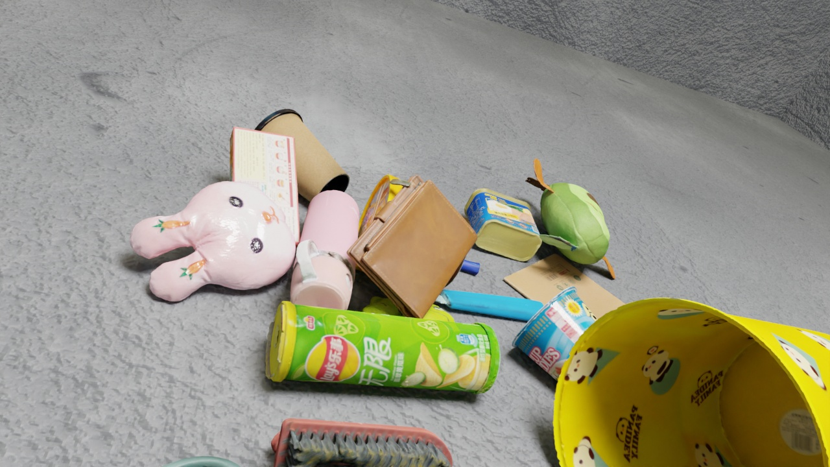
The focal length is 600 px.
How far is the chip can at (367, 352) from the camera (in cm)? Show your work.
Opposite edges: (267, 341), (499, 354)
Real span across the view: about 22.2 cm
Span in the image = sqrt((499 - 267)^2 + (354 - 341)^2) = 232 px
Distance = focal length * real span / span in the image = 600 * 22.2 / 232 = 57.4 cm
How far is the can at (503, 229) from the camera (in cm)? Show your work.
Opposite edges: (464, 213), (541, 239)
Real span across the view: about 12.0 cm
Span in the image = sqrt((541 - 464)^2 + (239 - 213)^2) = 81 px
Distance = focal length * real span / span in the image = 600 * 12.0 / 81 = 88.9 cm
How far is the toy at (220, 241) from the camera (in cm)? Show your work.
Opposite edges: (148, 283), (288, 224)
Real span across the view: about 15.6 cm
Span in the image = sqrt((288 - 148)^2 + (283 - 224)^2) = 152 px
Distance = focal length * real span / span in the image = 600 * 15.6 / 152 = 61.6 cm
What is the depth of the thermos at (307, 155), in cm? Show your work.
Opposite edges: (278, 110), (343, 191)
Real span across the view: about 14.3 cm
Span in the image = sqrt((343 - 278)^2 + (191 - 110)^2) = 104 px
Distance = focal length * real span / span in the image = 600 * 14.3 / 104 = 82.5 cm
